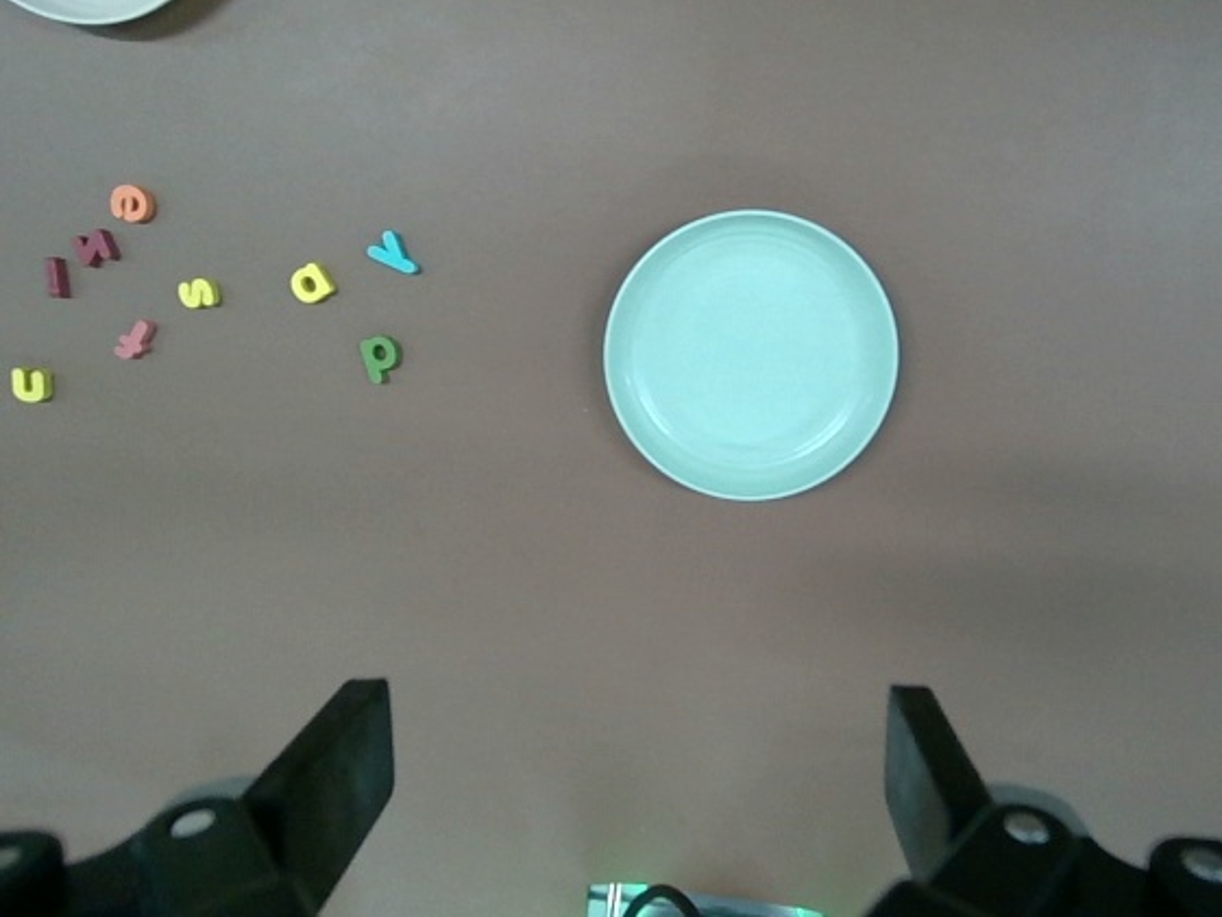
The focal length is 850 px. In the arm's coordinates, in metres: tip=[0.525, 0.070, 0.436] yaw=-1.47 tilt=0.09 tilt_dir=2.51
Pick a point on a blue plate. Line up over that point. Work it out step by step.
Blue plate: pixel (752, 351)
Going straight down, the gripper lands at: (716, 371)
Gap right in the picture ≈ 0.025 m
Gap up in the picture ≈ 0.014 m
Picture right, in the arm's axes = (cos(yaw), sin(yaw)) = (cos(-1.47), sin(-1.47)) = (0.101, -0.995)
Picture up, in the arm's axes = (-sin(yaw), cos(yaw)) = (0.995, 0.101)
Move = gap right × picture right + gap up × picture up = 0.025 × (0.101, -0.995) + 0.014 × (0.995, 0.101) = (0.016, -0.023) m
Goal = tip + move = (0.525, 0.070) + (0.016, -0.023) = (0.541, 0.047) m
Distance to move = √(0.016² + (-0.023)²) = 0.028 m
Lined up before moving (within 0.02 m)? 0.028 ≥ 0.02, so no
